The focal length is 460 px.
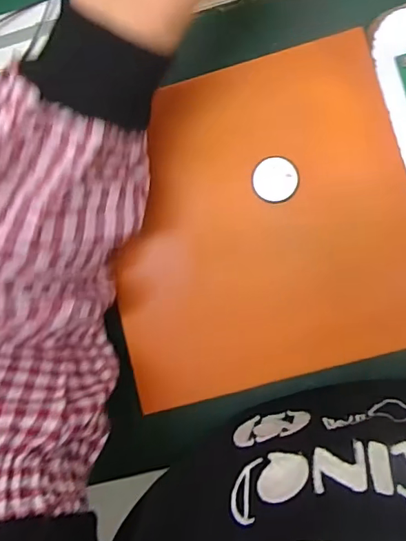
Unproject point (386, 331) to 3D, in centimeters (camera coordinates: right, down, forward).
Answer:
(11.4, 3.7, 28.5)

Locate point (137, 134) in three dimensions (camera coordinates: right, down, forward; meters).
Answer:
(-0.035, -0.074, 0.249)

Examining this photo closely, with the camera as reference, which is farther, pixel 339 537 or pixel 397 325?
pixel 397 325

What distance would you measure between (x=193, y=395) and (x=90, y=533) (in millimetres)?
84

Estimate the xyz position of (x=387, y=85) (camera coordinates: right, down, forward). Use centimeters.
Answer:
(11.7, -11.7, 26.5)

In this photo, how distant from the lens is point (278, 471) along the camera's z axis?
0.250 metres

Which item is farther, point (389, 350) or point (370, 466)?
point (389, 350)

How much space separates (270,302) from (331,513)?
12.2 centimetres

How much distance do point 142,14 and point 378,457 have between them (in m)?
0.242

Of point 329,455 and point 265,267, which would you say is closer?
point 329,455

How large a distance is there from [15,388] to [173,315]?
9.8 centimetres

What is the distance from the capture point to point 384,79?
10.45 inches

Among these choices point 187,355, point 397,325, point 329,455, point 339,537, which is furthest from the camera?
point 187,355

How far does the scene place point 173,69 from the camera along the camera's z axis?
1.214ft

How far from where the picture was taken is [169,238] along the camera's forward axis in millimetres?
317

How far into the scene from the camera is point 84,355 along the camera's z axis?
29.9 cm

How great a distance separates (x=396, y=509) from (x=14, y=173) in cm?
23.5

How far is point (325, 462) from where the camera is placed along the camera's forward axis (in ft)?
0.795

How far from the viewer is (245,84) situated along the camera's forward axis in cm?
28.6

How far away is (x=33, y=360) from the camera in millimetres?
272

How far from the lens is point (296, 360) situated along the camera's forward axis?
0.304 metres

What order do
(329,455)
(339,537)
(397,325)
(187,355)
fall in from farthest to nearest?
(187,355) → (397,325) → (329,455) → (339,537)

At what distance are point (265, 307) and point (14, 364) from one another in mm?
143
